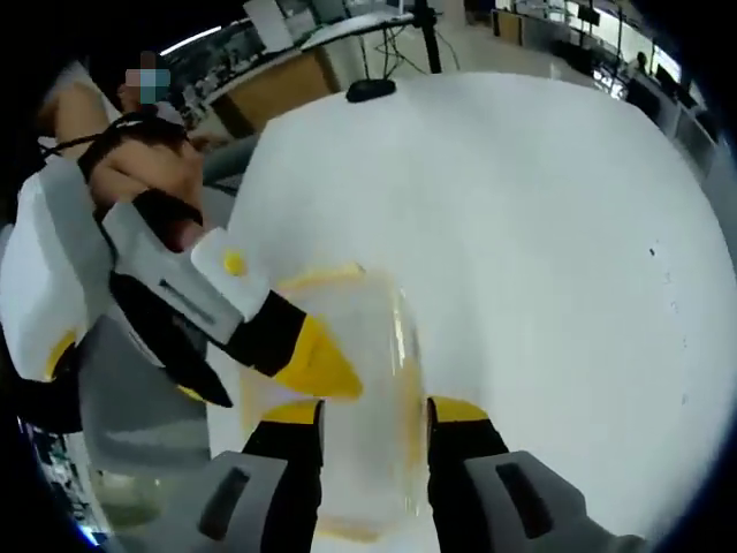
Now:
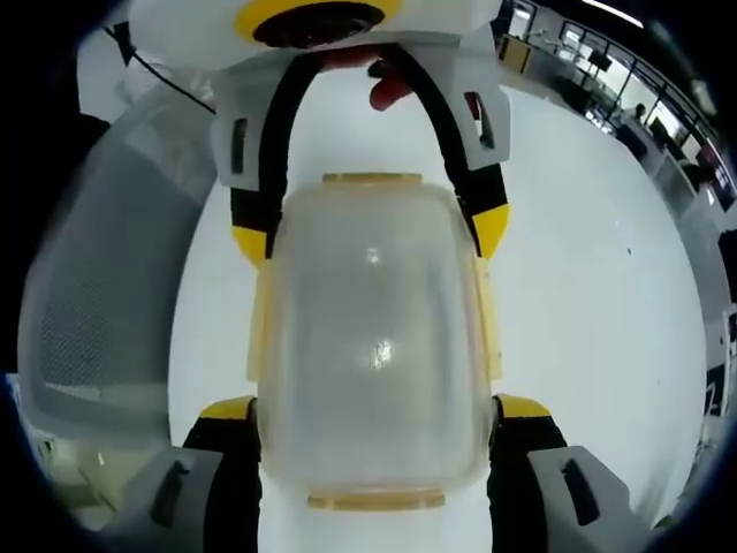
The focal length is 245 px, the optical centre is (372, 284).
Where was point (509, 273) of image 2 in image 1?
[493, 325]
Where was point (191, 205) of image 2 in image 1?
hidden
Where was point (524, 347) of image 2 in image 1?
[505, 402]
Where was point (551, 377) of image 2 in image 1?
[537, 428]
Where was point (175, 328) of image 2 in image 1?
hidden
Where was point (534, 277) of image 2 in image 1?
[525, 322]
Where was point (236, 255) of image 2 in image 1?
hidden
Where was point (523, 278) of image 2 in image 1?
[510, 327]
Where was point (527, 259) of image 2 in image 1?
[517, 303]
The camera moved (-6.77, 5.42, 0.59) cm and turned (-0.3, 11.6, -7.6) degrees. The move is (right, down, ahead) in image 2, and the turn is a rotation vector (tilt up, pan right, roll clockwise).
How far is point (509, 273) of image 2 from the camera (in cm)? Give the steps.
Same point in image 1: (493, 325)
Lens distortion: too large to triangulate
Depth ≈ 19.8 cm
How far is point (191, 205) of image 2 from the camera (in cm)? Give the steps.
Same point in image 1: hidden, so can't triangulate
Depth ≈ 23.7 cm
